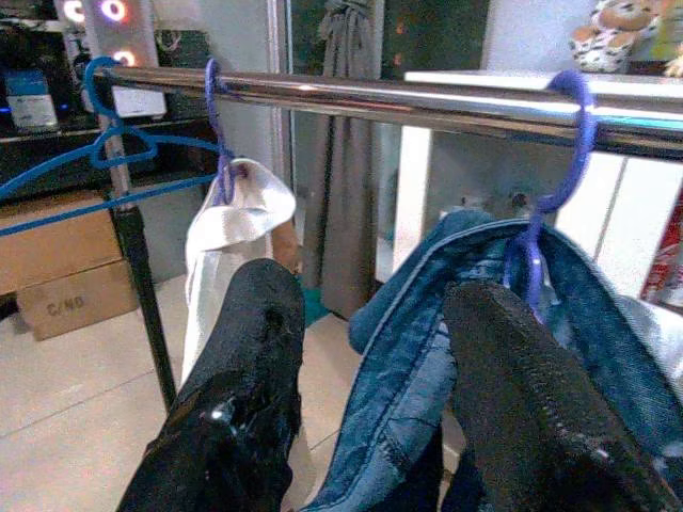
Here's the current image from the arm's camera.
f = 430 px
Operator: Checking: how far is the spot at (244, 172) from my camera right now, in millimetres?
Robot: 388 mm
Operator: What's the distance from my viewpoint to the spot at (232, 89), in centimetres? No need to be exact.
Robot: 30 cm
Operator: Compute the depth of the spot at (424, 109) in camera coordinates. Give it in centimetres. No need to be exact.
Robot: 19 cm
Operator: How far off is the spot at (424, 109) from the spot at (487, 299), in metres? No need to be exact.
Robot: 0.13 m
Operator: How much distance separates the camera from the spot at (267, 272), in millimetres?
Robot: 92 mm
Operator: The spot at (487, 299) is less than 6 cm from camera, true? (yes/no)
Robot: No
